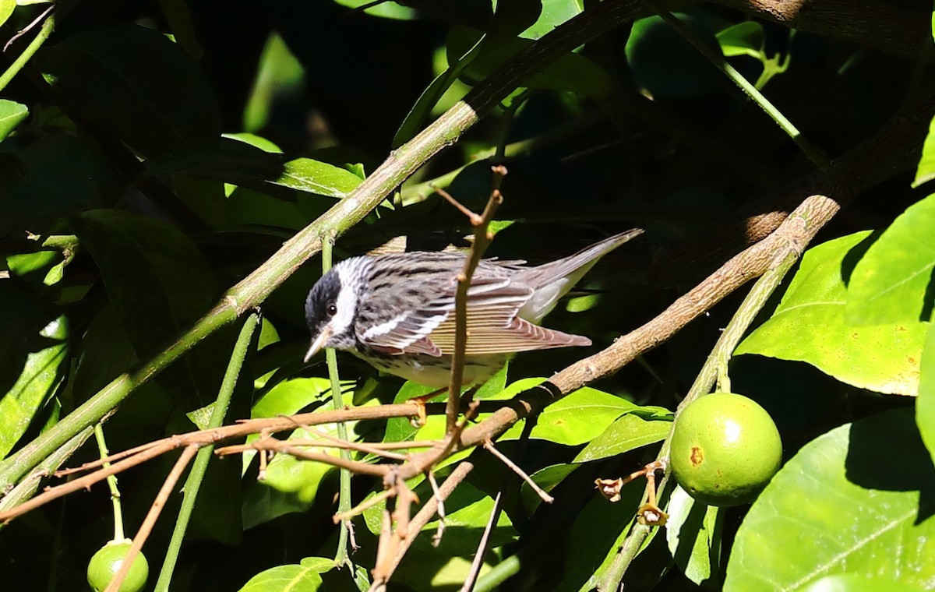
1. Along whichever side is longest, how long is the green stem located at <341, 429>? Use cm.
Around 11.0 cm.
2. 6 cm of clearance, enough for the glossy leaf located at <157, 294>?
Yes.
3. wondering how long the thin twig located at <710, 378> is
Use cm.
Around 14.4 cm.
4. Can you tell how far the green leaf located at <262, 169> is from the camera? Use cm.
Around 53.5 cm.
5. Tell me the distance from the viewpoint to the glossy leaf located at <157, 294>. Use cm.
Around 50.2 cm.
